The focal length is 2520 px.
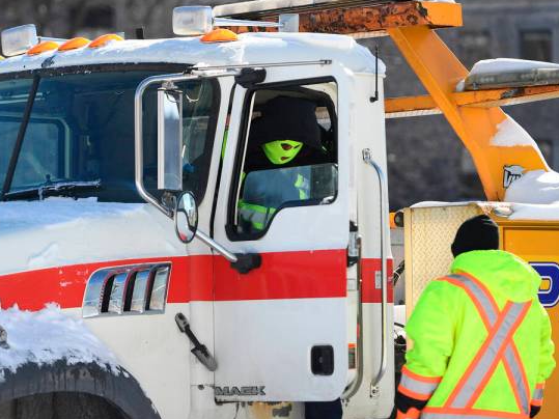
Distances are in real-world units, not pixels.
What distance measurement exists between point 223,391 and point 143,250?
2.60 ft

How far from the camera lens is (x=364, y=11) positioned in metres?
13.9

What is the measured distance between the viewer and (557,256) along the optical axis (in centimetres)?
1290

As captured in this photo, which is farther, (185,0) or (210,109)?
(185,0)

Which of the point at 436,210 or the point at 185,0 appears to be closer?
the point at 436,210

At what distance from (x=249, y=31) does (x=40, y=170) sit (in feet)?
11.3

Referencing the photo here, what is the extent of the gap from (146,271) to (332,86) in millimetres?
1273

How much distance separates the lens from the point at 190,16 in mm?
12058

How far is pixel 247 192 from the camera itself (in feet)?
37.7

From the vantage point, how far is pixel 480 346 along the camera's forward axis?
1020 centimetres

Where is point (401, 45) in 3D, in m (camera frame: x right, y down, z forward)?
(0.70, -0.95, 14.52)

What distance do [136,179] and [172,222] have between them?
66cm

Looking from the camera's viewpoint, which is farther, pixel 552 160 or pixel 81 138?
pixel 552 160

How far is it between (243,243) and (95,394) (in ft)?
4.80

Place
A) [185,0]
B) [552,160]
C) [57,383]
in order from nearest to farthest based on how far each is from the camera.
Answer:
[57,383]
[185,0]
[552,160]

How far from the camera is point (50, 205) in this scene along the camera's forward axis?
10906 mm

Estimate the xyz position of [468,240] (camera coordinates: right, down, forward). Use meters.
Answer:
(0.78, 0.13, 10.49)

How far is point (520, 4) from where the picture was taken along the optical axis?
2871 inches

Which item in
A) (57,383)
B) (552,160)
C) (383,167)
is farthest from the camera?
(552,160)

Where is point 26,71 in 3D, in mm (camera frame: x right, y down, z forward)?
(-1204, -659, 11989)

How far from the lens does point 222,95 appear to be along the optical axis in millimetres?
11388

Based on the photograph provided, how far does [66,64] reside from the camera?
11.7m

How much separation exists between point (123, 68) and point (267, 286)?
1238 mm
